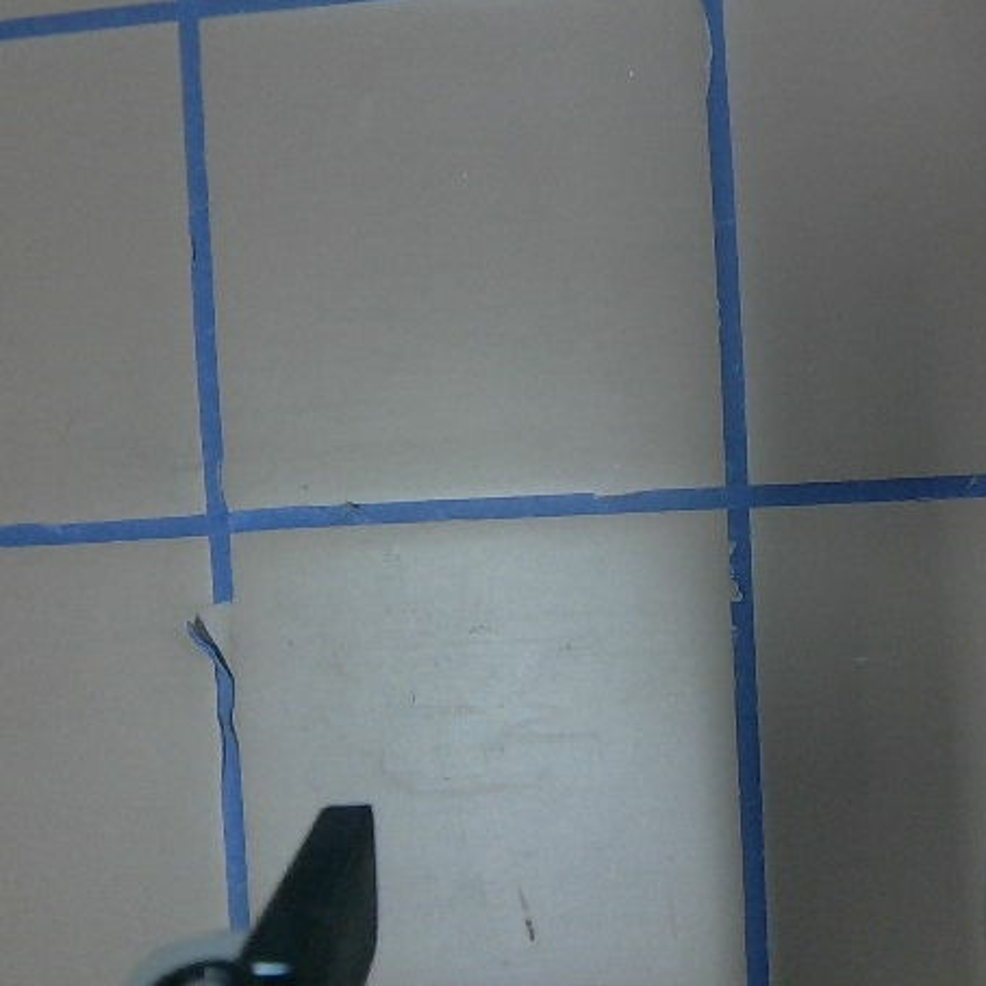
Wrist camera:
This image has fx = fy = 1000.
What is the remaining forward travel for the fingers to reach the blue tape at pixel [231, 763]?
The blue tape at pixel [231, 763]: 30.2cm.
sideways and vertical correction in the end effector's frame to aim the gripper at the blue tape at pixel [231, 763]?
It's 18.4cm to the left and 11.4cm down in the gripper's frame.
